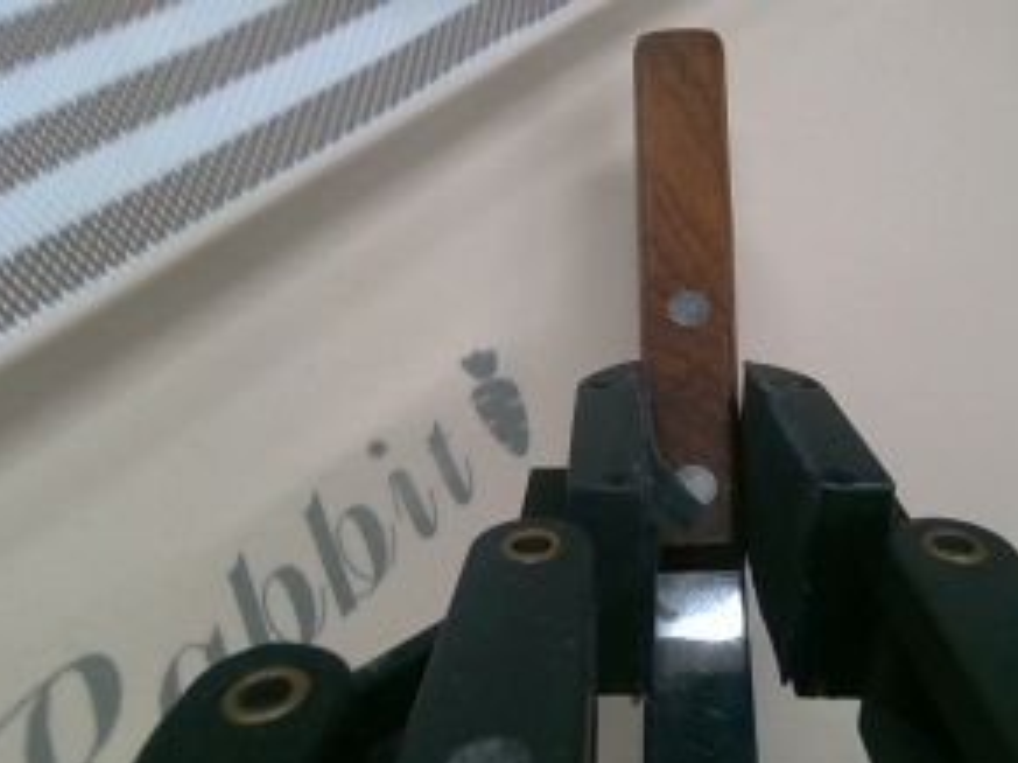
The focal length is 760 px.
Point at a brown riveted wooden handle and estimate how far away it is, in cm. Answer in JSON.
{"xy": [683, 218], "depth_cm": 10.5}
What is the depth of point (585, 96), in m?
0.164
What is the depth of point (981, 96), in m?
0.200
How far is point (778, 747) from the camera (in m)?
0.119
